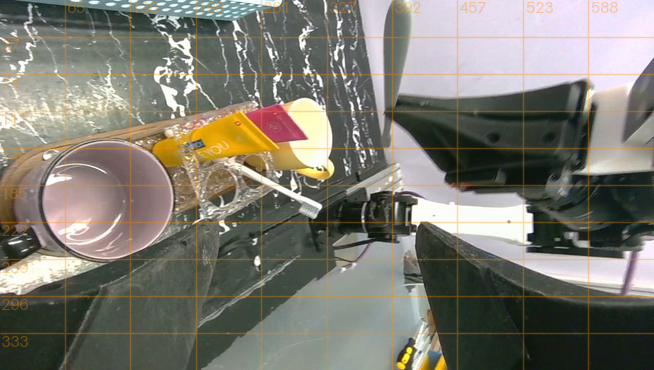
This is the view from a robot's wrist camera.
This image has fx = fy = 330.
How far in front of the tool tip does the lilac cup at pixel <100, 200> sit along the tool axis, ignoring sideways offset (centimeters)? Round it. 10 centimetres.
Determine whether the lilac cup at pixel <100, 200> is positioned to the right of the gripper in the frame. No.
